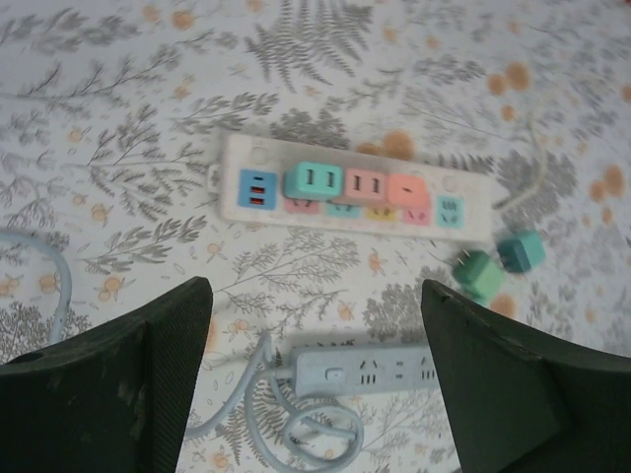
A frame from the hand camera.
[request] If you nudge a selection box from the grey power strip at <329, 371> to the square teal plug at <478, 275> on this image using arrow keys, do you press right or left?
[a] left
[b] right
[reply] b
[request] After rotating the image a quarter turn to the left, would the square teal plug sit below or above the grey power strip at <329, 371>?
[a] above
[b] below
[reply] a
